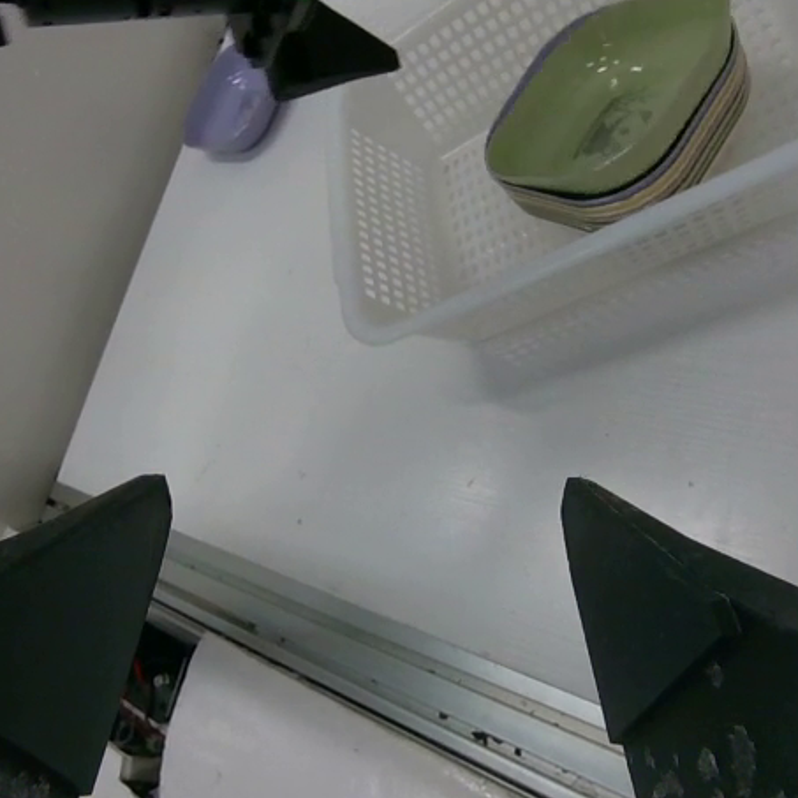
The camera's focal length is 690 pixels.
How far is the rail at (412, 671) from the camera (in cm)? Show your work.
Physical size ~ 6.8 cm
Edges: (387, 722), (431, 636)
Size in the image = sqrt((431 - 387)**2 + (722 - 636)**2) = 97 px
Distance = focal length * physical size / size in the image = 690 * 6.8 / 97 = 48.4 cm
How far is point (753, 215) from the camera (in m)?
0.399
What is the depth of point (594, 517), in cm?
12.6
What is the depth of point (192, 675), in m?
0.572
